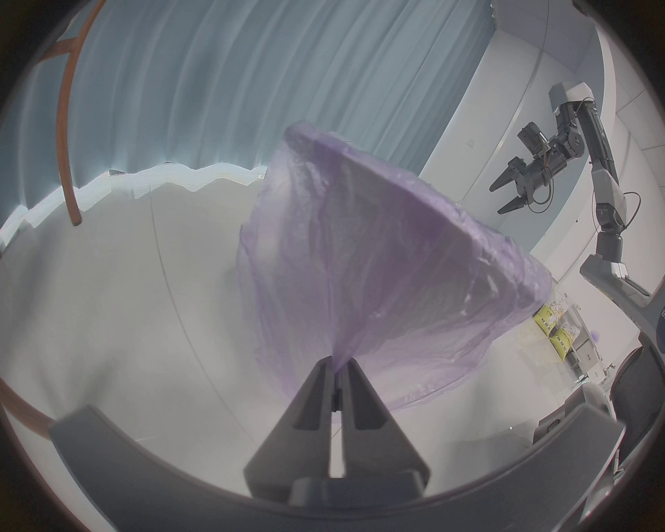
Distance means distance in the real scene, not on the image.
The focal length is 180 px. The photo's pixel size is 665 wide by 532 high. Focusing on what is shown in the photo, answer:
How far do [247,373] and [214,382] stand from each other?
0.042m

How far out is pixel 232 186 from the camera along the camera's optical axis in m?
0.529

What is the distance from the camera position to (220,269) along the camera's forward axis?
28.5 centimetres

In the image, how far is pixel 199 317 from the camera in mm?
212

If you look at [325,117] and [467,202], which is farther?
[467,202]

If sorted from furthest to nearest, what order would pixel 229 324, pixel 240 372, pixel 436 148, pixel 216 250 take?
pixel 436 148 → pixel 216 250 → pixel 229 324 → pixel 240 372

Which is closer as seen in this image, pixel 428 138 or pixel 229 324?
pixel 229 324

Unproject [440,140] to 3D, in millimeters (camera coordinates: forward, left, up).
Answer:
(1552, -1199, 1395)

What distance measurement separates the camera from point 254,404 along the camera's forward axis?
6.57 inches

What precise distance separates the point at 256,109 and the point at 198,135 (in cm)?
22.9

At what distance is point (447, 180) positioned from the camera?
1.674 metres

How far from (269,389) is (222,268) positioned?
212 mm

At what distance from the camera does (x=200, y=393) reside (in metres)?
0.147

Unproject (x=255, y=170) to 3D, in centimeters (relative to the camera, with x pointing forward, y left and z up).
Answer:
(67.1, 32.4, 40.4)

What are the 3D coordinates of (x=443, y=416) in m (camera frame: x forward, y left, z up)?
(0.231, -0.201, -0.270)

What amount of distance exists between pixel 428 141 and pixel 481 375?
1962 millimetres

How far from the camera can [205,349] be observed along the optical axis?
0.613 feet

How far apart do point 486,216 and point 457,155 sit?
0.731m

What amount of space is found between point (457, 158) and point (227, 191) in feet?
7.160

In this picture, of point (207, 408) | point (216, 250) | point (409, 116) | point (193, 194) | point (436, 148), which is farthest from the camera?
point (436, 148)

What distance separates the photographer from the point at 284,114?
0.590 meters

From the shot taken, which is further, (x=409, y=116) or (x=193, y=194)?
(x=409, y=116)

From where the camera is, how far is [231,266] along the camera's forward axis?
0.988 feet
